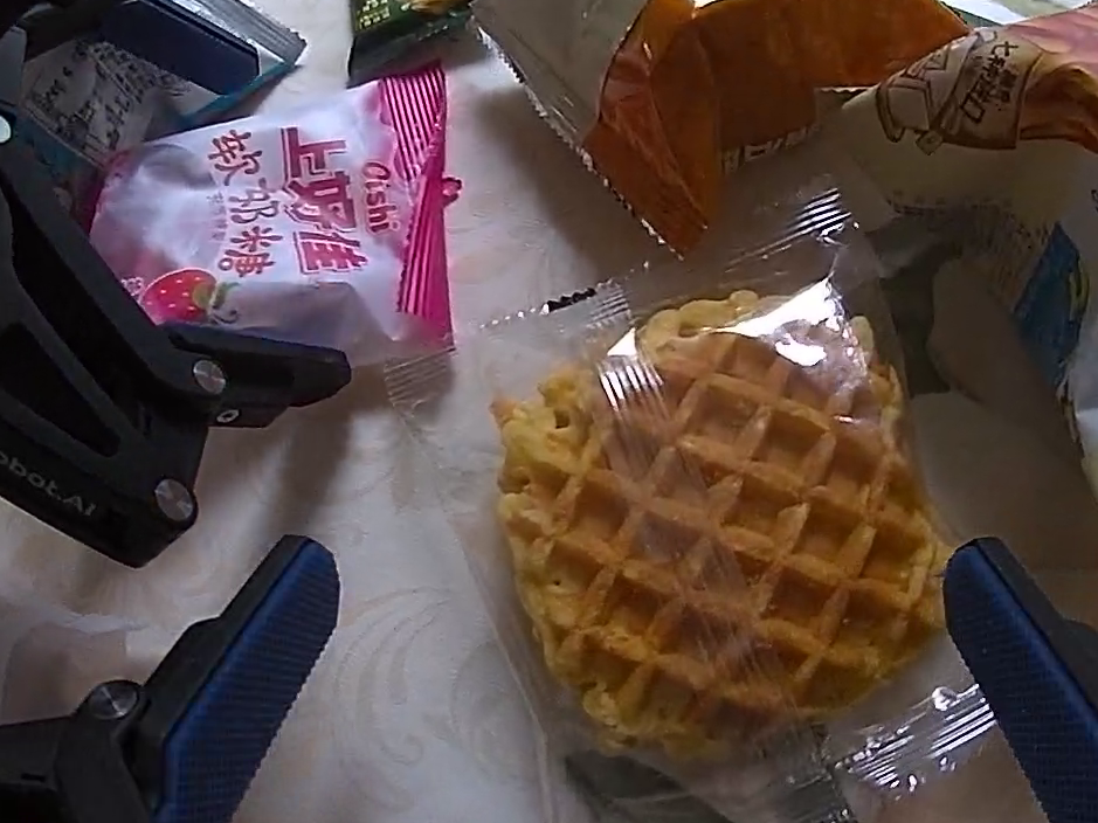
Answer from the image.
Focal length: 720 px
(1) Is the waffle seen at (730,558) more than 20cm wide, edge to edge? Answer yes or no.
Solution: no
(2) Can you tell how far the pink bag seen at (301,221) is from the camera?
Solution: 16.9cm
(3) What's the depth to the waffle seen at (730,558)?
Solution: 12.1cm
